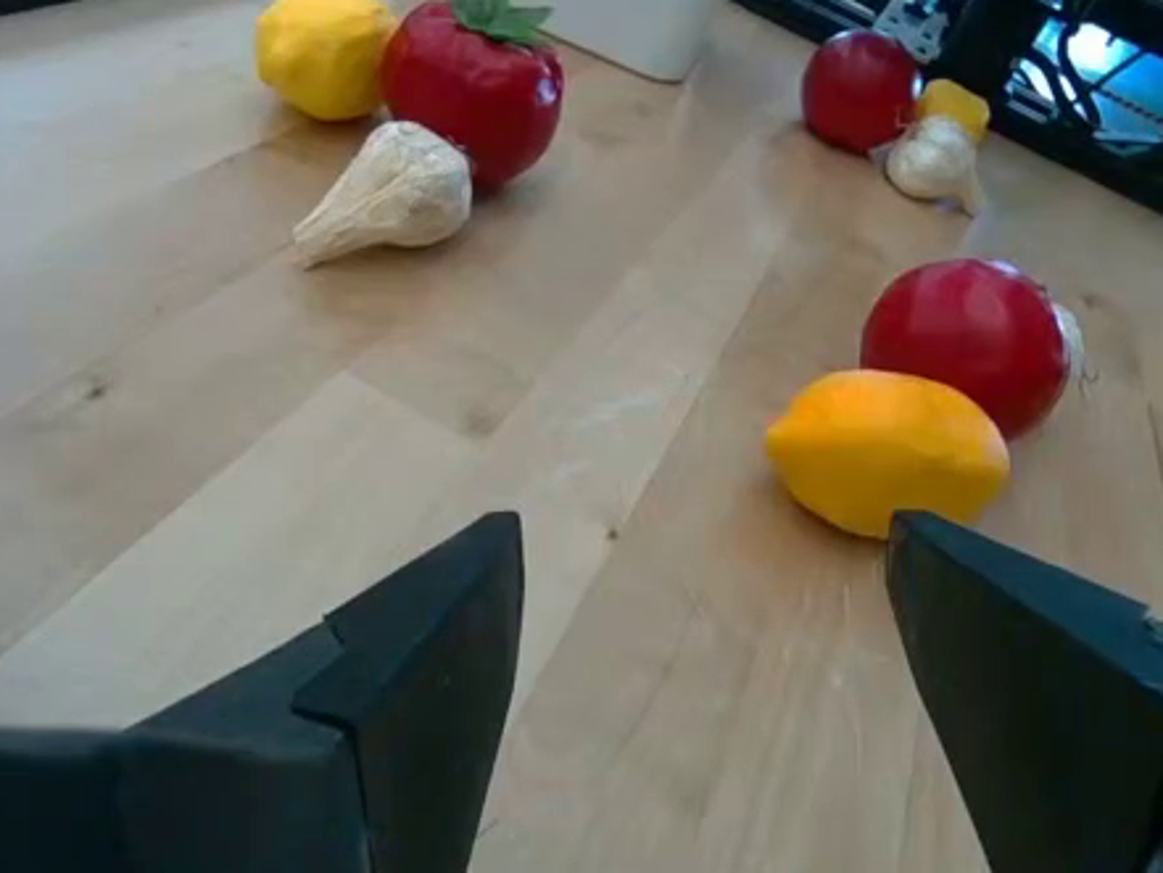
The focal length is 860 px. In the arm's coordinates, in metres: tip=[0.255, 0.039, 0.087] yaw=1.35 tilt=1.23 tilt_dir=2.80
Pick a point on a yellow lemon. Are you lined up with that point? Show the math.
Yellow lemon: at (887, 444)
Spot straight below the gripper: (516, 864)
Gap right in the picture ≈ 0.084 m
Gap up in the picture ≈ 0.107 m
Picture right, in the arm's axes = (cos(yaw), sin(yaw)) = (cos(1.35), sin(1.35)) = (0.219, 0.976)
Picture up, in the arm's axes = (-sin(yaw), cos(yaw)) = (-0.976, 0.219)
Move = gap right × picture right + gap up × picture up = 0.084 × (0.219, 0.976) + 0.107 × (-0.976, 0.219) = (-0.086, 0.105) m
Target = tip + move = (0.255, 0.039) + (-0.086, 0.105) = (0.169, 0.144) m
Length of the move = √((-0.086)² + 0.105²) = 0.136 m
Lined up (within 0.02 m)? 0.136 ≥ 0.02, so no
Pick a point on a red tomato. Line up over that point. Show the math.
Red tomato: at (863, 67)
Spot straight below the gripper: (516, 864)
Gap right in the picture ≈ 0.139 m
Gap up in the picture ≈ 0.425 m
Picture right, in the arm's axes = (cos(yaw), sin(yaw)) = (cos(1.35), sin(1.35)) = (0.219, 0.976)
Picture up, in the arm's axes = (-sin(yaw), cos(yaw)) = (-0.976, 0.219)
Move = gap right × picture right + gap up × picture up = 0.139 × (0.219, 0.976) + 0.425 × (-0.976, 0.219) = (-0.384, 0.229) m
Target = tip + move = (0.255, 0.039) + (-0.384, 0.229) = (-0.129, 0.268) m
Length of the move = √((-0.384)² + 0.229²) = 0.447 m
Already lined up (within 0.02 m)? 0.447 ≥ 0.02, so no
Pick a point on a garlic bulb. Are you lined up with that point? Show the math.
Garlic bulb: at (399, 199)
Spot straight below the gripper: (516, 864)
Gap right in the picture ≈ -0.067 m
Gap up in the picture ≈ 0.184 m
Picture right, in the arm's axes = (cos(yaw), sin(yaw)) = (cos(1.35), sin(1.35)) = (0.219, 0.976)
Picture up, in the arm's axes = (-sin(yaw), cos(yaw)) = (-0.976, 0.219)
Move = gap right × picture right + gap up × picture up = -0.067 × (0.219, 0.976) + 0.184 × (-0.976, 0.219) = (-0.194, -0.025) m
Target = tip + move = (0.255, 0.039) + (-0.194, -0.025) = (0.061, 0.014) m
Length of the move = √((-0.194)² + (-0.025)²) = 0.196 m
Lined up (within 0.02 m)? 0.196 ≥ 0.02, so no
